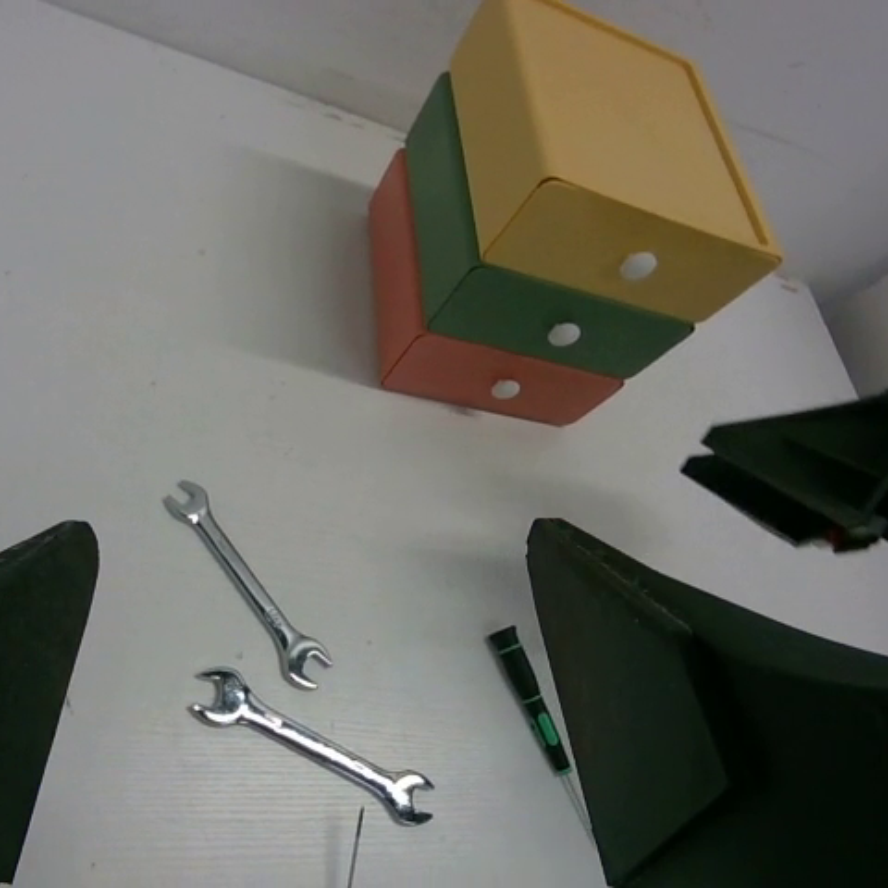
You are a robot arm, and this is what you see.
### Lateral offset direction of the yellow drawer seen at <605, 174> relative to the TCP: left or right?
Right.

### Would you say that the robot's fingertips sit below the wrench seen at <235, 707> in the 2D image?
No.

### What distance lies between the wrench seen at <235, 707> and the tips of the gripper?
Approx. 28.7 cm.

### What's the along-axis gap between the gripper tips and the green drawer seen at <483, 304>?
Approx. 29.7 cm.

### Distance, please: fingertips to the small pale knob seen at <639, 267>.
Approx. 38.0 cm.

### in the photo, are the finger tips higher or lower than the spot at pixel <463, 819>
Higher.

